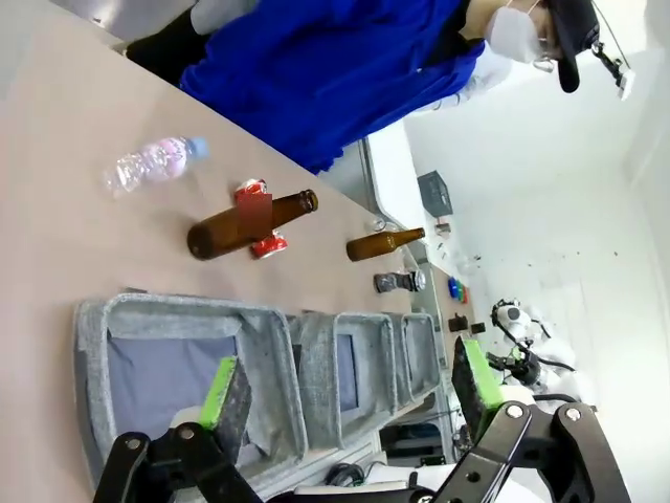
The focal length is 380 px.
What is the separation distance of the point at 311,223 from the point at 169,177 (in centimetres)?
38.7

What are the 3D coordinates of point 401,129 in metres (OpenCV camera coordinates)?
(0.345, -0.671, 1.902)

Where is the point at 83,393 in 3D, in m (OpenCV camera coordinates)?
(-0.240, 0.129, 0.288)

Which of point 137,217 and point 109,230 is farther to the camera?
point 137,217

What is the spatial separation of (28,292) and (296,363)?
15.25 inches

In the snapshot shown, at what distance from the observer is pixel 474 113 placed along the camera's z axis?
7.301 feet

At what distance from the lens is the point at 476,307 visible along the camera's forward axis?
10.701ft

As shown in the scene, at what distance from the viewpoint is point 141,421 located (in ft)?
1.15

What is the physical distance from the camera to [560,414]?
0.09m

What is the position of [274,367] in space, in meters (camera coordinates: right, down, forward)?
(-0.086, 0.155, 0.516)

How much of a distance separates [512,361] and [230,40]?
43.15 inches

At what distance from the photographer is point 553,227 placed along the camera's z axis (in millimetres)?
3142

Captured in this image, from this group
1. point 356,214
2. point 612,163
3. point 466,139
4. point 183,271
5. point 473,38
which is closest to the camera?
point 183,271

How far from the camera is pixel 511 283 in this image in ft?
10.89

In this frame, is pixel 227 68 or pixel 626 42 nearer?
pixel 227 68

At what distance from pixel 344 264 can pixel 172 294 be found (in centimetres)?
50.8

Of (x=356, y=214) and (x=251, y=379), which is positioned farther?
(x=356, y=214)

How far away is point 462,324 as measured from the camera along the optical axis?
2154 millimetres

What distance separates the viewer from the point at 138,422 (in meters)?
0.35

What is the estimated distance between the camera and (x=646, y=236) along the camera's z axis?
103.05 inches

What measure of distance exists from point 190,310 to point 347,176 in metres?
1.08

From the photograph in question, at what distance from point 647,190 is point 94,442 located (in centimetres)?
377.3

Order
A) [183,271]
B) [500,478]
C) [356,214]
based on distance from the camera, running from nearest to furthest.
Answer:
[500,478]
[183,271]
[356,214]
